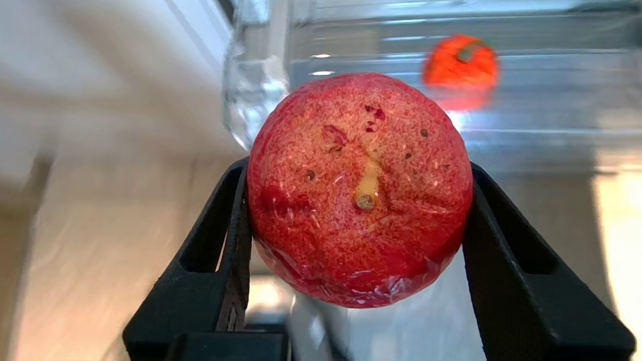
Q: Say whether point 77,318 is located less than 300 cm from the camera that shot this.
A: Yes
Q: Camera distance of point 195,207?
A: 128.9 cm
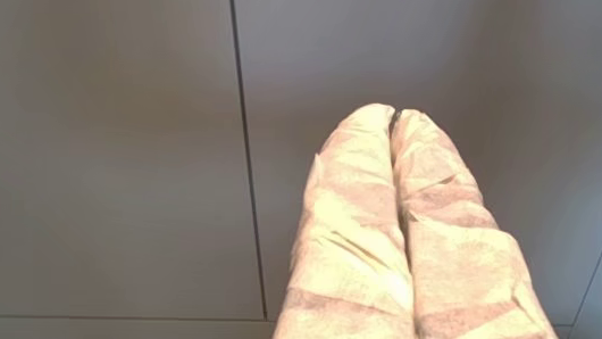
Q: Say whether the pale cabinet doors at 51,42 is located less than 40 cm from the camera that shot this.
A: No
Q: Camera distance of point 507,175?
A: 87.7 cm
